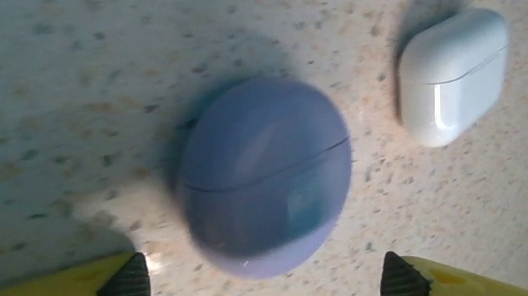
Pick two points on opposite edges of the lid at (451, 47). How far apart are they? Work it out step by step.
Real span ≈ 2.0 cm
Edges: (440, 24), (464, 73)
Span in pixels = √((464 − 440)² + (73 − 24)²) = 55 px
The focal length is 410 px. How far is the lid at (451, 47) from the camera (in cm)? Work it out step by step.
Depth = focal length × real span ÷ span in pixels = 410 × 2.0 ÷ 55 = 14.9 cm
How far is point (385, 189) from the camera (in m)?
0.161
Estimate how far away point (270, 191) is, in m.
0.088
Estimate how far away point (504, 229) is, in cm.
28.3
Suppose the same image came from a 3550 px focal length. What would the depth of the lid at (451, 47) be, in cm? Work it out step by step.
Depth = focal length × real span ÷ span in pixels = 3550 × 2.0 ÷ 55 = 129.1 cm
